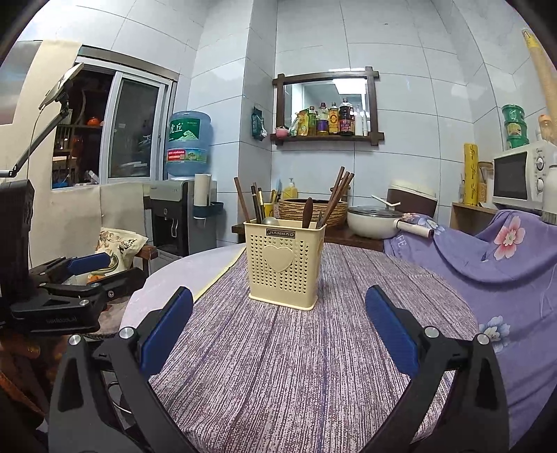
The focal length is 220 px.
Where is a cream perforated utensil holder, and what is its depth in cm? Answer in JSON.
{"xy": [283, 253], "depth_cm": 37.0}
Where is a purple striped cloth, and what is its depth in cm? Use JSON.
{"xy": [252, 376], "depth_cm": 21.4}
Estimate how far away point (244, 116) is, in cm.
116.7
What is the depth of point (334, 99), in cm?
127.0
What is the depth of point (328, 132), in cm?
125.5
